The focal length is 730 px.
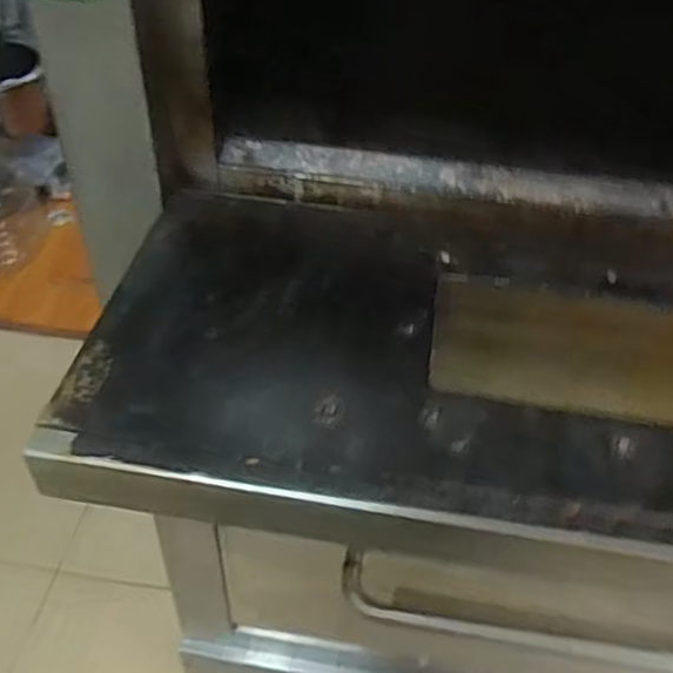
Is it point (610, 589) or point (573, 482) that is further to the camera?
point (610, 589)

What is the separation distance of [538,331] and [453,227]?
120 mm

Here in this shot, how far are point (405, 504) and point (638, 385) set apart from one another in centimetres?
19.3

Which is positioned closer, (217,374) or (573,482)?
(573,482)

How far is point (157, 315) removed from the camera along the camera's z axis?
1.785 feet

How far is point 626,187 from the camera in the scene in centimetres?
62.9

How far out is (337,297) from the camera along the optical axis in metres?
0.552

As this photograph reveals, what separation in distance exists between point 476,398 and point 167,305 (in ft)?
0.758

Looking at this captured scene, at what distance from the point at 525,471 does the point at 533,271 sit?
0.183 m

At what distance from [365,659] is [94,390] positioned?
891mm

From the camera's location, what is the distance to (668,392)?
1.702 feet

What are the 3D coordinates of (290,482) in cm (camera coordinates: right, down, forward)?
(-2.6, 8.2, 46.7)

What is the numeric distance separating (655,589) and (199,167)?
82.8cm

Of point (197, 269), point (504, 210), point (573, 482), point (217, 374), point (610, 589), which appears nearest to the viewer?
point (573, 482)

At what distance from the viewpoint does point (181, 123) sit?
1.974 feet

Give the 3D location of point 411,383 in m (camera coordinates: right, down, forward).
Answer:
(0.052, 0.028, 0.513)

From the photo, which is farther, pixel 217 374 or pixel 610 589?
pixel 610 589

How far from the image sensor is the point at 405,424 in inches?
19.34

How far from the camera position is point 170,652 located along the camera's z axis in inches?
59.91

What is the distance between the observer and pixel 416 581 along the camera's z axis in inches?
41.67

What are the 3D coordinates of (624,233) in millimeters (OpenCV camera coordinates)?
(247, -90, 614)

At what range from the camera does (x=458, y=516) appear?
45.4 centimetres

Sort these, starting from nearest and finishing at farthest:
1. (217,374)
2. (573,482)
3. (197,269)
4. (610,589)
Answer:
(573,482)
(217,374)
(197,269)
(610,589)
